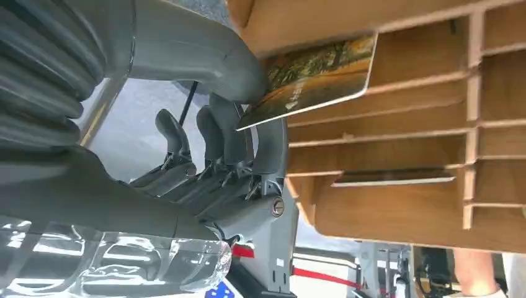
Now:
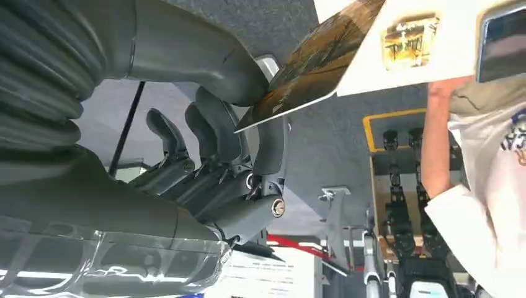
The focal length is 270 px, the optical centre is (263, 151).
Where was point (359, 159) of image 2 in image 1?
hidden
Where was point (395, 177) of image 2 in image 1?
hidden
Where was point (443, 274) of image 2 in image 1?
out of view
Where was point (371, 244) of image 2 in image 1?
[404, 290]
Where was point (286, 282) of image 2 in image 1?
out of view
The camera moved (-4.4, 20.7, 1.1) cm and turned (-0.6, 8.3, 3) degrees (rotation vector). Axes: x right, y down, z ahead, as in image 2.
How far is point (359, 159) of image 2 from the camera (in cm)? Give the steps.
In image 1: hidden, so can't triangulate
Estimated depth ≈ 274.5 cm
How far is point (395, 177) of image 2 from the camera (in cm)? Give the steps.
In image 1: hidden, so can't triangulate
Estimated depth ≈ 210.9 cm
